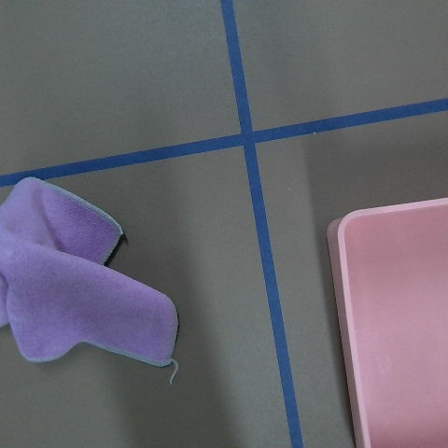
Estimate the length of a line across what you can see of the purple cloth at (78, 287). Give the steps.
Physical size ≈ 12.5 cm
Endpoints: (66, 351), (95, 207)
Size in the image = √((95 − 66)² + (351 − 207)²) = 147 px
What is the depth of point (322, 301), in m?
0.373
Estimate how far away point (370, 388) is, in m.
0.371
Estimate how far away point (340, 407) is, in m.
0.376
